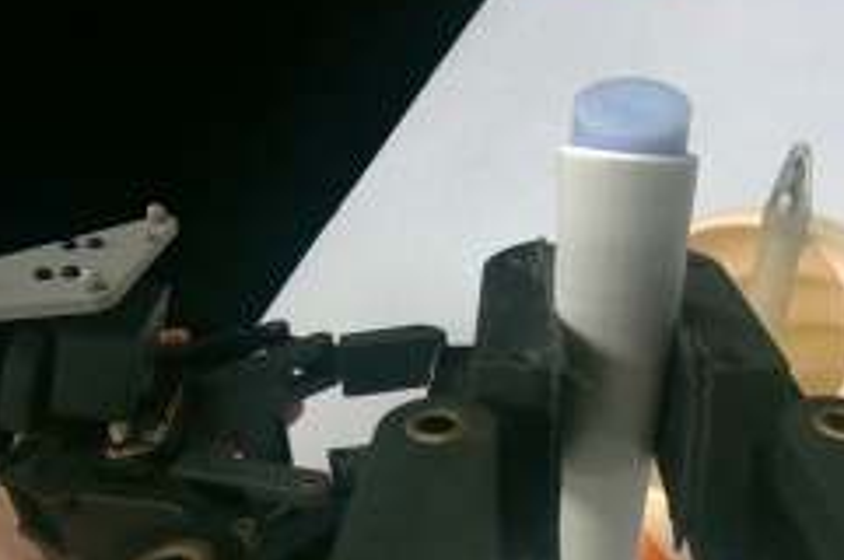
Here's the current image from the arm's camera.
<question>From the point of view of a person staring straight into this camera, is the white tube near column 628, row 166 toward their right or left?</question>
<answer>left</answer>
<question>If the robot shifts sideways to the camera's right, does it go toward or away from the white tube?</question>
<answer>toward</answer>
